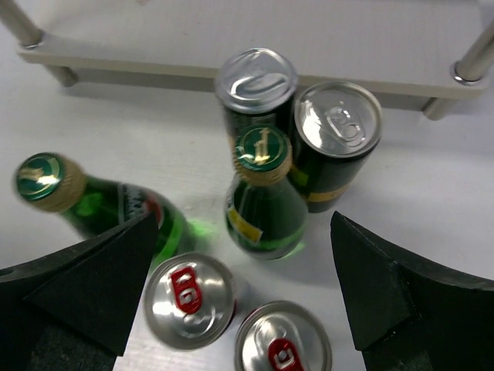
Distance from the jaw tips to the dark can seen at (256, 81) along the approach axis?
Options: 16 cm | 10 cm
10 cm
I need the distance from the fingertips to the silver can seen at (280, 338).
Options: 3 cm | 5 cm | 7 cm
7 cm
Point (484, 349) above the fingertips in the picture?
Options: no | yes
no
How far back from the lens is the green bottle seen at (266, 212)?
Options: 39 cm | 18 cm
18 cm
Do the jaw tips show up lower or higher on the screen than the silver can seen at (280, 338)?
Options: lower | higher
higher
